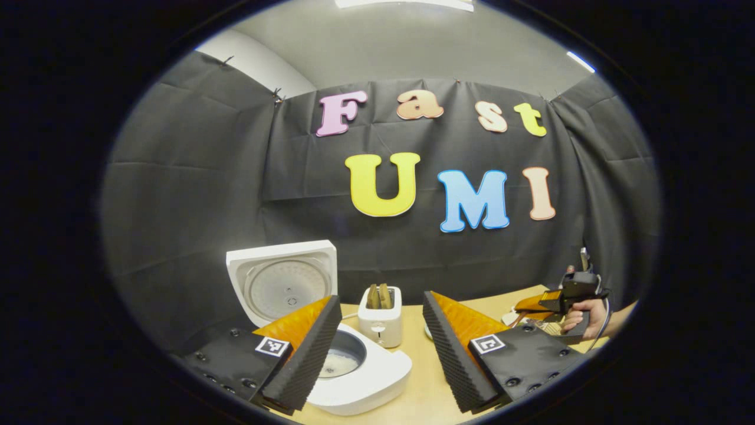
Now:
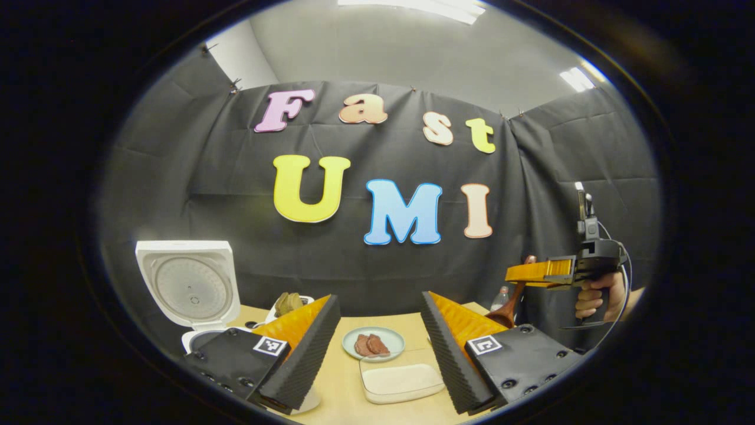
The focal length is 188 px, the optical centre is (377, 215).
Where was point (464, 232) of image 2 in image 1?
[530, 214]
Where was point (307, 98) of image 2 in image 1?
[361, 99]
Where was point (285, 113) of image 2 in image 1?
[343, 116]
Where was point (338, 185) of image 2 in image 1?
[412, 179]
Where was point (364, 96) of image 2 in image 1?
[415, 92]
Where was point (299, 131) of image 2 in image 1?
[363, 132]
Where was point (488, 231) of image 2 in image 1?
[552, 212]
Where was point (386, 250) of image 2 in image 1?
[461, 237]
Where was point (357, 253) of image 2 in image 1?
[435, 242]
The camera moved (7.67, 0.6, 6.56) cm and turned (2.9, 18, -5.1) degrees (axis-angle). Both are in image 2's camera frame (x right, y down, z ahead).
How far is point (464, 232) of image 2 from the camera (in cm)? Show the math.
In image 1: (530, 214)
Lens distortion: too large to triangulate
Depth by eye ≈ 84.8 cm
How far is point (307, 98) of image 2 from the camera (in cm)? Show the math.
In image 1: (361, 99)
Lens distortion: too large to triangulate
Depth by eye ≈ 82.1 cm
